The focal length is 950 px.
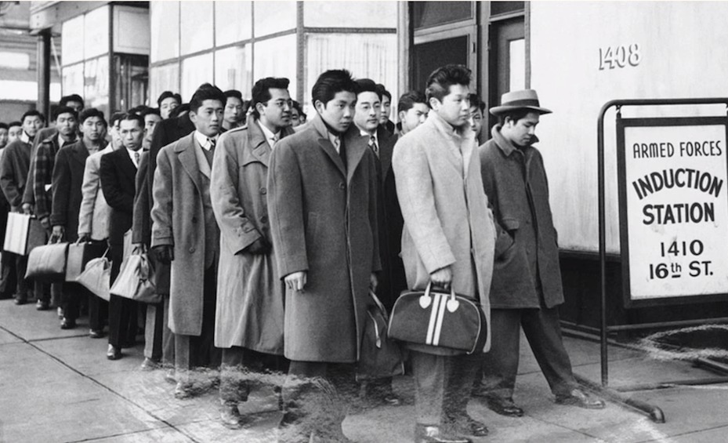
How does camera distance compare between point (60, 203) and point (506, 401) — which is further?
point (60, 203)

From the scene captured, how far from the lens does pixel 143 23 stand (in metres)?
17.0

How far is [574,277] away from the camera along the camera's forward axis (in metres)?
7.93

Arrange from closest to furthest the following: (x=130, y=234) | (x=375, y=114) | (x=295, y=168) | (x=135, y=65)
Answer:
1. (x=295, y=168)
2. (x=375, y=114)
3. (x=130, y=234)
4. (x=135, y=65)

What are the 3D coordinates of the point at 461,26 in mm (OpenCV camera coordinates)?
(939, -1886, 9164)

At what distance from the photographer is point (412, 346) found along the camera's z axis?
5.03 meters

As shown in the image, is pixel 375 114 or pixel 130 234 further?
pixel 130 234

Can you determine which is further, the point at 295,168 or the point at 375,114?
the point at 375,114

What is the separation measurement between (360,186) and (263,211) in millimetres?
798

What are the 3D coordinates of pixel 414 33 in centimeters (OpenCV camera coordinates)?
(53, -197, 991)

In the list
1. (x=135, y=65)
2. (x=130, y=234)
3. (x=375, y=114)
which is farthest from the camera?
(x=135, y=65)

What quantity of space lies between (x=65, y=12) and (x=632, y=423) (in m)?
16.7

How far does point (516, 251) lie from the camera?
5.81 metres

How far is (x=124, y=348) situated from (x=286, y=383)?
3.32m

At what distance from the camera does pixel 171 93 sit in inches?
363

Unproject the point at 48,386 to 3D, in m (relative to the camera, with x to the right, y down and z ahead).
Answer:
(-2.20, 1.15, 6.61)

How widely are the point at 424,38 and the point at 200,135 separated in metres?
3.96

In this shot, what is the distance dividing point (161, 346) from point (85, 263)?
65.7 inches

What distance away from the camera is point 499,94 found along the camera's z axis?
8867mm

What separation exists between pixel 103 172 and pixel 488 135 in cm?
357

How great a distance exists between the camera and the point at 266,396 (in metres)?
6.23

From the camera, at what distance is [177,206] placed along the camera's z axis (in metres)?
6.32

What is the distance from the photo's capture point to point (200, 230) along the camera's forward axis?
6312 mm
